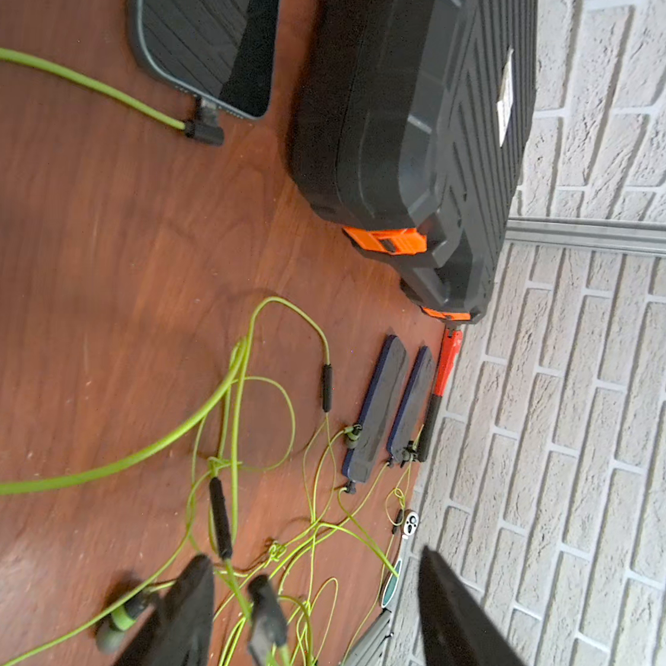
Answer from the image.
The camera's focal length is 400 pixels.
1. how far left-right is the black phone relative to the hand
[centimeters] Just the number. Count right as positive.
-4.7
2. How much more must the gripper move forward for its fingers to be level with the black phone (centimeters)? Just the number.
12.8
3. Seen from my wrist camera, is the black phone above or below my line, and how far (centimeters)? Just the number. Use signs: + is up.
12.2
